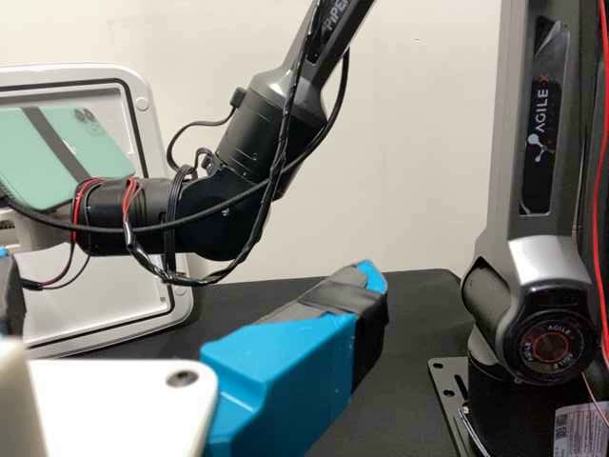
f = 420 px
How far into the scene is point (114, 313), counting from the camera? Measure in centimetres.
59.0 cm
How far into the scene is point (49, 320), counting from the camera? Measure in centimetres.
56.3 cm
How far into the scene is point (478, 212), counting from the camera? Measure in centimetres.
71.6 cm
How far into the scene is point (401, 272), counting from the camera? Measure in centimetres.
72.9 cm
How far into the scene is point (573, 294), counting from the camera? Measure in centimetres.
25.8 cm
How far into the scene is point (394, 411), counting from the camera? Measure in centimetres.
40.8 cm
